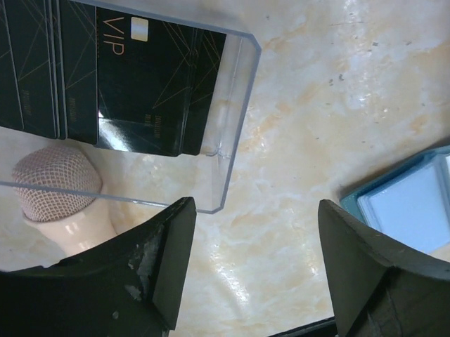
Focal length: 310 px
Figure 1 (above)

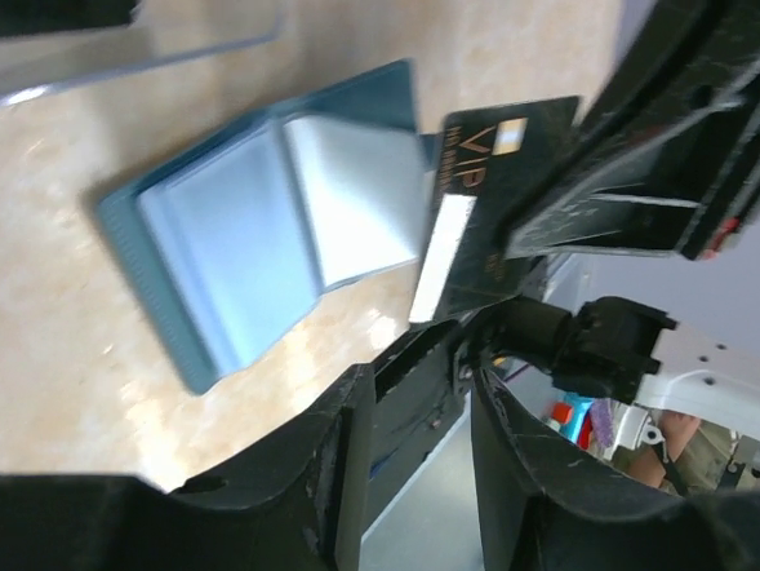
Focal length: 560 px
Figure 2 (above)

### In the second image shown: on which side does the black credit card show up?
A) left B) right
B

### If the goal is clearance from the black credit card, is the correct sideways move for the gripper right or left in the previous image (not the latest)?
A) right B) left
A

